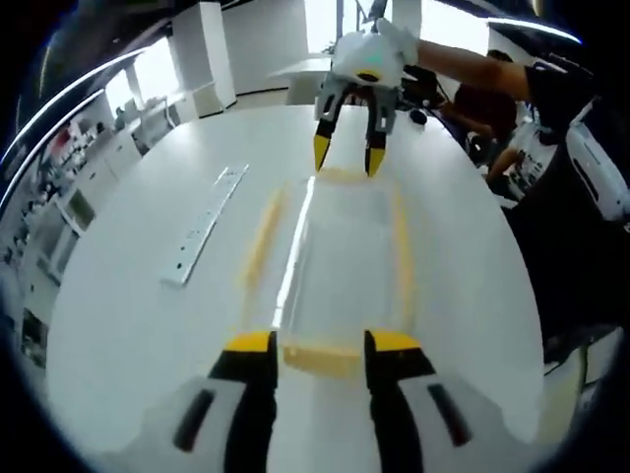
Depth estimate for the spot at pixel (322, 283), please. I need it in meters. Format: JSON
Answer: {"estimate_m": 0.255}
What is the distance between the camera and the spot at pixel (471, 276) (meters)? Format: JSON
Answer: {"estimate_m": 0.240}
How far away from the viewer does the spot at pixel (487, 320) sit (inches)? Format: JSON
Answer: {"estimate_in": 7.6}
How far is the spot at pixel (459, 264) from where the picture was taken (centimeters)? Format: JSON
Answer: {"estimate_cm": 25.4}
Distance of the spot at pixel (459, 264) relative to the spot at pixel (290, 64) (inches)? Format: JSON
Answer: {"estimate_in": 197.7}
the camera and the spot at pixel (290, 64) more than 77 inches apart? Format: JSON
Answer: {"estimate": true}
